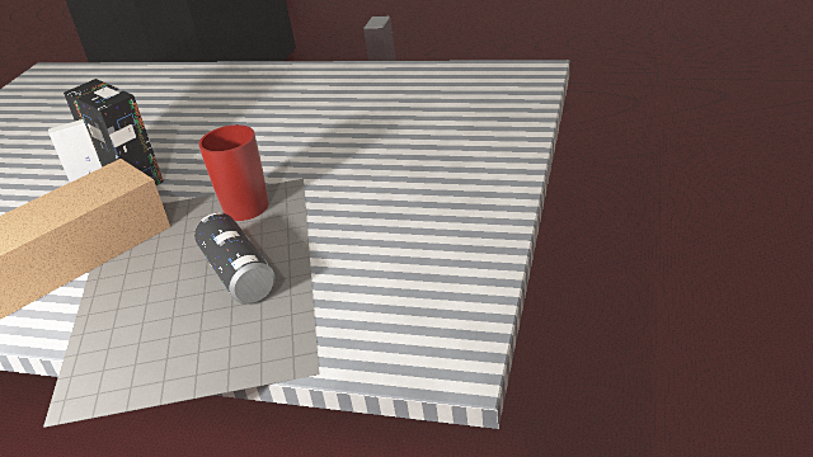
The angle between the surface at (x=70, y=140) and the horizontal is 90 degrees.
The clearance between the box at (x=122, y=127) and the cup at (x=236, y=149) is 12.8 cm.
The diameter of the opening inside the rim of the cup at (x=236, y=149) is 6.4 cm.
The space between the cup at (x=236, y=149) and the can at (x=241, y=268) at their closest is 4.2 cm.
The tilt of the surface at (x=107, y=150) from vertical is 0 degrees.
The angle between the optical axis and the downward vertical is 55 degrees.
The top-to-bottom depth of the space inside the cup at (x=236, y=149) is 10.3 cm.
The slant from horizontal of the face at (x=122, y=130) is 90 degrees.
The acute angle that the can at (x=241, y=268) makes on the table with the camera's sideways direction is 60 degrees.
